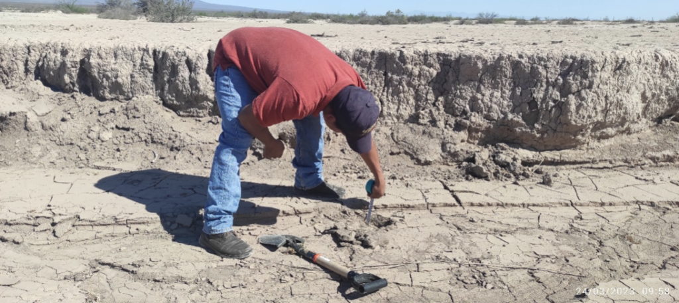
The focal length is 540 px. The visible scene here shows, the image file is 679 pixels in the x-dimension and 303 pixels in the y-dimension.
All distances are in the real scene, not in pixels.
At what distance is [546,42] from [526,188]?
6.61 ft

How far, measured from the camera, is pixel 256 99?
2.49m

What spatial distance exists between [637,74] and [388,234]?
2521 millimetres

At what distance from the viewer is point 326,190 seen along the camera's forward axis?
3621 millimetres

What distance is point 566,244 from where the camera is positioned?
3090 millimetres

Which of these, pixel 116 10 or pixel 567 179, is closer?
pixel 567 179

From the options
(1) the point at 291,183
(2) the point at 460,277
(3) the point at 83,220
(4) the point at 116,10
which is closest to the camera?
(2) the point at 460,277

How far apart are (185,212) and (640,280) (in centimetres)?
260

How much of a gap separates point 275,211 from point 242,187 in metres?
0.49

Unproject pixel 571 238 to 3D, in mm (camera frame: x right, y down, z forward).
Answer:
(1358, 511, 3154)

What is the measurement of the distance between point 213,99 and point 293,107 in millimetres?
2062

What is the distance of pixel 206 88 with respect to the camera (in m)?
4.30

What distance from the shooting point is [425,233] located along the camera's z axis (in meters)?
3.22

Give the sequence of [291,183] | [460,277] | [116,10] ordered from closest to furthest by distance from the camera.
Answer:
[460,277] < [291,183] < [116,10]

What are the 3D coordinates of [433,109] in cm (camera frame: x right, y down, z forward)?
(75, -34, 430)

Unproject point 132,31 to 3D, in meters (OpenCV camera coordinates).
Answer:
(-2.22, -1.28, 5.77)

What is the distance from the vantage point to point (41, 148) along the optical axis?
4227 millimetres

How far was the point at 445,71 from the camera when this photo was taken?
14.0 ft

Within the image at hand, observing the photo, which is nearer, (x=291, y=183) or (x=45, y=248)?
(x=45, y=248)

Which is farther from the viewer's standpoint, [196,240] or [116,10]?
[116,10]

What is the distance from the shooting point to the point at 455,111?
428 cm

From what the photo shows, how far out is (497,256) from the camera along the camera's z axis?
9.68 ft

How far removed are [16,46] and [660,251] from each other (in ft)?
16.4
